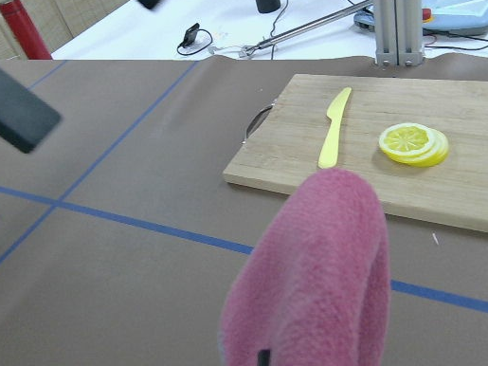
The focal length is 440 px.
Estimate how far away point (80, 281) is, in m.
0.495
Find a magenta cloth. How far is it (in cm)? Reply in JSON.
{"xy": [309, 297], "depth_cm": 14.1}
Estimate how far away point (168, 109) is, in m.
0.757
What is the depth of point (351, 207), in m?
0.168
